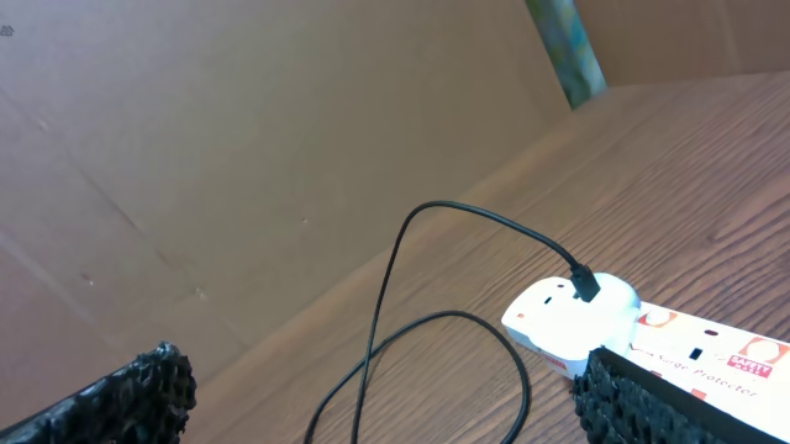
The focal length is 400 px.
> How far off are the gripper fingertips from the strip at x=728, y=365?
8.6 inches
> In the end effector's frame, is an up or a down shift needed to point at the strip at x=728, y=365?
down
